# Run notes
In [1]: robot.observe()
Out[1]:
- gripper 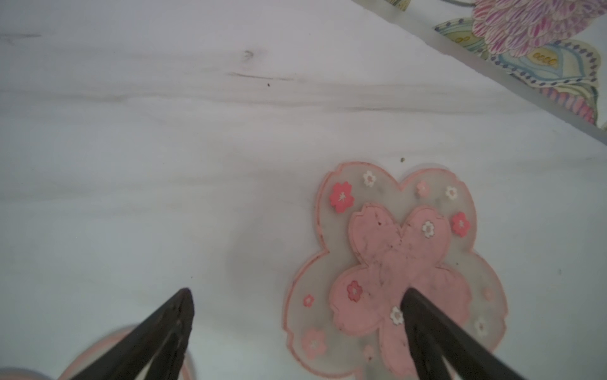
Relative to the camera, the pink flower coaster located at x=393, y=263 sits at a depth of 13.8 centimeters.
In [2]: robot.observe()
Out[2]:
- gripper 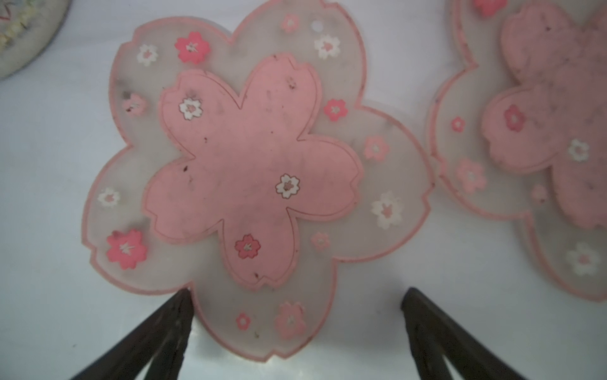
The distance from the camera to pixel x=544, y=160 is 9.6 centimeters.
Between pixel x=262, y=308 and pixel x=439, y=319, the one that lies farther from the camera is pixel x=262, y=308.
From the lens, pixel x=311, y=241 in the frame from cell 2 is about 9.8 centimeters away.
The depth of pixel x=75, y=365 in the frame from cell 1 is 10.3 centimeters.
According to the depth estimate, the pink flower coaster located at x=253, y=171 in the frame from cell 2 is 9.9 centimeters from the camera.
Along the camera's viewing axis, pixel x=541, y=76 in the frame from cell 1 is 20.5 centimeters out.
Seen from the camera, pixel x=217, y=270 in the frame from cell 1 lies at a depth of 11.9 centimeters.
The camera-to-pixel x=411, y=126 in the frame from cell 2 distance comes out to 9.8 centimeters.
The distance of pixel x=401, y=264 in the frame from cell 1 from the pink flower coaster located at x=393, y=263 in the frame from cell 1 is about 0.5 centimeters.
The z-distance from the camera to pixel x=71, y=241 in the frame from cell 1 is 10.9 centimeters.
